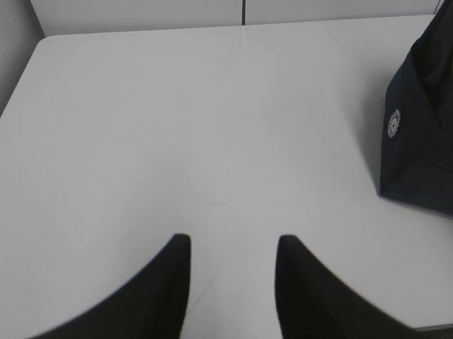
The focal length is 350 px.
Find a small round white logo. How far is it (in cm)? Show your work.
Position in the image: (393, 122)
Endpoints: (390, 138), (397, 109)
Size in pixels = √((397 − 390)² + (138 − 109)²) = 30 px
Actual size ≈ 3.5 cm
Depth = focal length × actual size / size in pixels = 350 × 3.5 / 30 = 40.8 cm
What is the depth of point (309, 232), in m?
0.386
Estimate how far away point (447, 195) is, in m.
0.368
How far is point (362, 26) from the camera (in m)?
0.696
